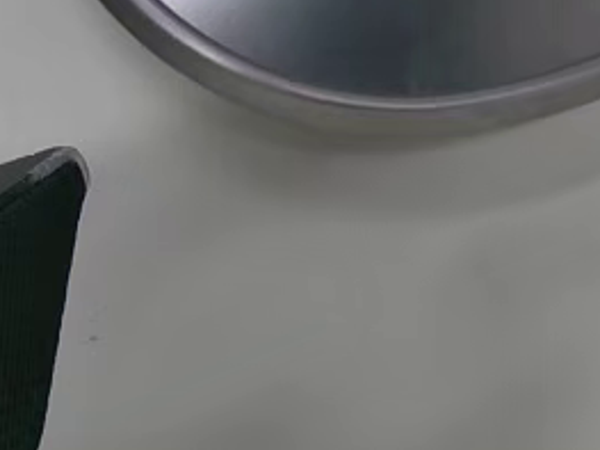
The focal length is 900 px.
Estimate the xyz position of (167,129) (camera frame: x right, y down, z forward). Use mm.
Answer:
(-23, -17, 153)

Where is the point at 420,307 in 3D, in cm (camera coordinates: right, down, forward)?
(2.0, 1.3, 14.6)

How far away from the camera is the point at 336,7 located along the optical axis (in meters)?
0.159

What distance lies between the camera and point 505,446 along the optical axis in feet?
0.436

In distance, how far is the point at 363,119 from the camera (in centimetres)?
13.7

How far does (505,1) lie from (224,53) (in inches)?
2.29

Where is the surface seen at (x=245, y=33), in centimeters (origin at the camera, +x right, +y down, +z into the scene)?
(-1.0, -3.4, 15.3)

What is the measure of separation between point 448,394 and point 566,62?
0.210ft

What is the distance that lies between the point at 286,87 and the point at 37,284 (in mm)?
61

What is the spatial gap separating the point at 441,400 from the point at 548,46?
0.067m

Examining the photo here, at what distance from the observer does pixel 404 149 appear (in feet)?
0.508

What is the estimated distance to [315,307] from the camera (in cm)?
14.5

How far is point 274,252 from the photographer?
148 millimetres

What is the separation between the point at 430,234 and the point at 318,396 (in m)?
0.033

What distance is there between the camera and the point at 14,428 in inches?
3.15

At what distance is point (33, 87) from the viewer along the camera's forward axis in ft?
0.503

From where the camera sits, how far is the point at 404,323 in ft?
0.475
